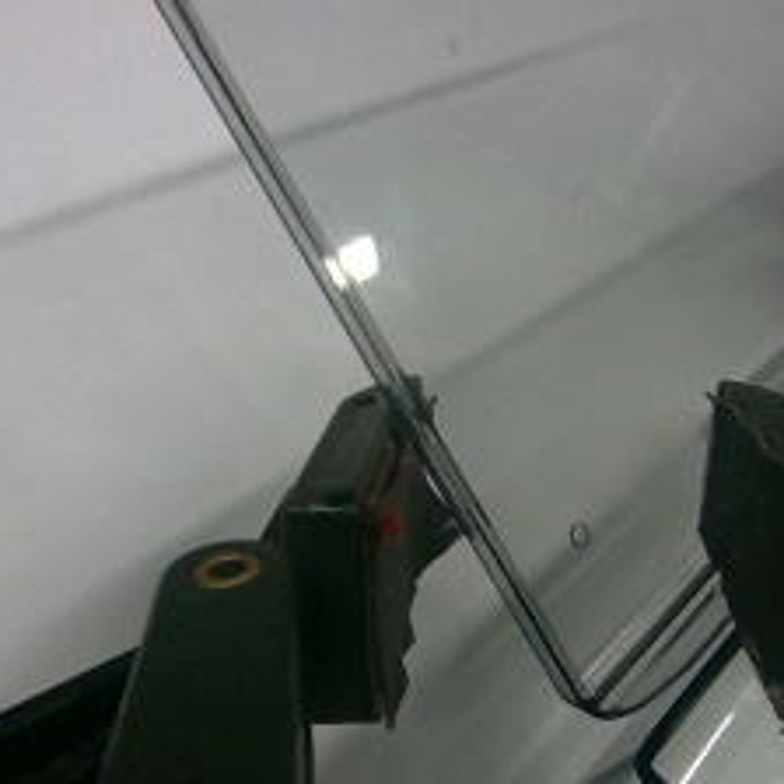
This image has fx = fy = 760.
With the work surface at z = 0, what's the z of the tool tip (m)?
0.04
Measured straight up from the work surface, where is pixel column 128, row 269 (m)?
0.00
